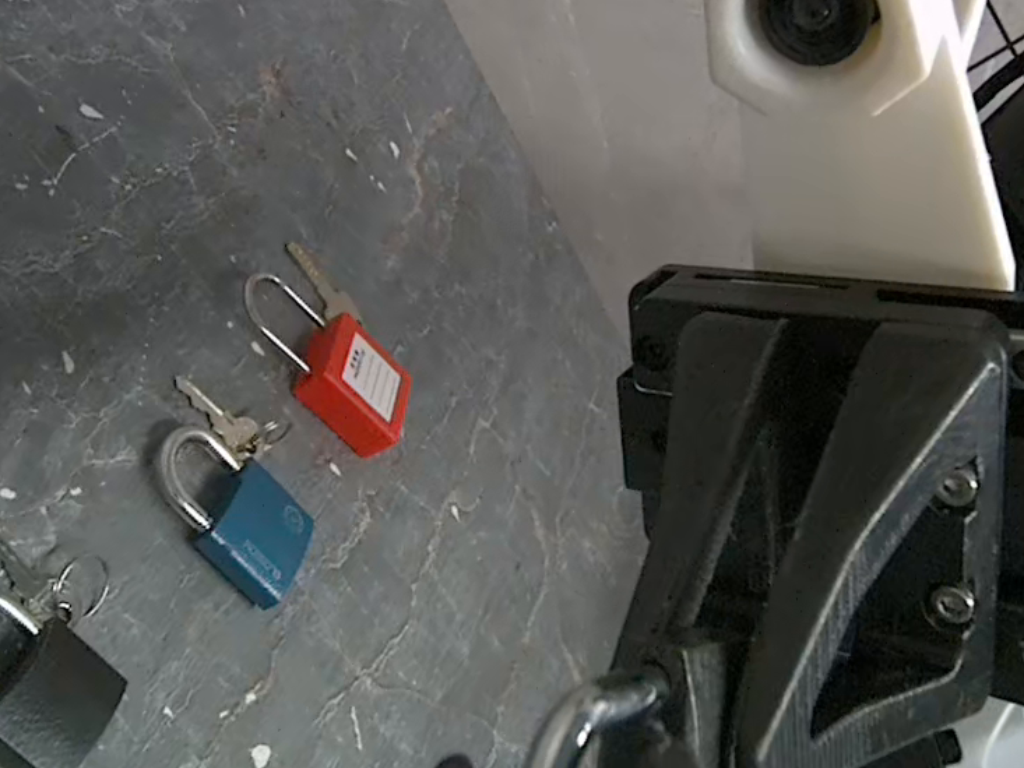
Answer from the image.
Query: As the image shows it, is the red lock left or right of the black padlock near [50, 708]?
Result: Right.
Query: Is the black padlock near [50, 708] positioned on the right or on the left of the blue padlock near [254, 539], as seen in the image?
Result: Left.
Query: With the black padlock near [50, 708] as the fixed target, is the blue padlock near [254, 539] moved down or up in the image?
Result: Down.
